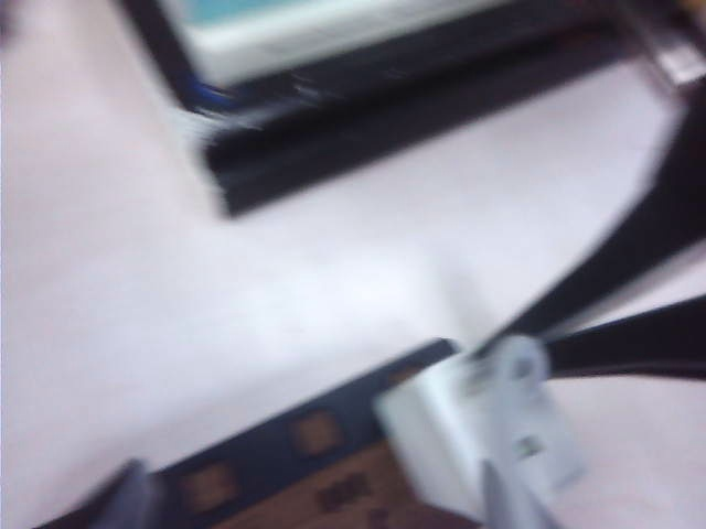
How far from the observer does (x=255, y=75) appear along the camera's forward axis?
0.227m

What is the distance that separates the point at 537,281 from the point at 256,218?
0.153m

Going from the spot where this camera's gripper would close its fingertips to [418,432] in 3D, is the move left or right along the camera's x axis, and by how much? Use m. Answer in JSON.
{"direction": "right", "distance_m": 0.027}

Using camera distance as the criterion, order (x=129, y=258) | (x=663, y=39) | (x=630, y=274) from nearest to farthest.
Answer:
(x=630, y=274), (x=663, y=39), (x=129, y=258)

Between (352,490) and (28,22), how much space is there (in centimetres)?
30.2

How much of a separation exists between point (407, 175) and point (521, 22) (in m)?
0.101

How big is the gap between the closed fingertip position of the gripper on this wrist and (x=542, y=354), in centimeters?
6.4

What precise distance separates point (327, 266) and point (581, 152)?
17.6cm

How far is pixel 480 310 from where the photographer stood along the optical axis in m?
0.258

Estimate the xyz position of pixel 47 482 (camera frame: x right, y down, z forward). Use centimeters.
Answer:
(-12.7, 8.8, 20.3)

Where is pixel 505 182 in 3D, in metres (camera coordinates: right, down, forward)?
(0.083, -0.048, 0.291)

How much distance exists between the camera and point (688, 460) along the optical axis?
0.246 meters

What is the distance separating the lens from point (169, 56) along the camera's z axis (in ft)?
0.742

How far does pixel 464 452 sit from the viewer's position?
0.137m

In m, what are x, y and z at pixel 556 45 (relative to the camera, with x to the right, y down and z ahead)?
(0.113, -0.128, 0.293)

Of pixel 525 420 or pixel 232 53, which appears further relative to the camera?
pixel 232 53

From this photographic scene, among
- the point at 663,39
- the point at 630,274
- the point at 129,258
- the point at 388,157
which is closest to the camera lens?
the point at 630,274

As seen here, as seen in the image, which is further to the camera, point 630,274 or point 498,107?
point 498,107

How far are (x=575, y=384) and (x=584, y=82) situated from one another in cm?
20.1

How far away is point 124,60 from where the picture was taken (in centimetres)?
28.1

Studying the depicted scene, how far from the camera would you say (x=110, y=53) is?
0.921 feet

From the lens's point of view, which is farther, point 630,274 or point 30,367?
point 30,367

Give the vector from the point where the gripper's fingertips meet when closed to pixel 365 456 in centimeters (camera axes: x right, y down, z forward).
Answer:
(1.1, 3.6, 9.9)

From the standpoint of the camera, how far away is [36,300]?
227 mm

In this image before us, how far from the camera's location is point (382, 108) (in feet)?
0.840

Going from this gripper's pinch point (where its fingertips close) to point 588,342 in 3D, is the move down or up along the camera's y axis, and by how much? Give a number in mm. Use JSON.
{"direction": "up", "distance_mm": 20}

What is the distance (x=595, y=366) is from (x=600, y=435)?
0.148 metres
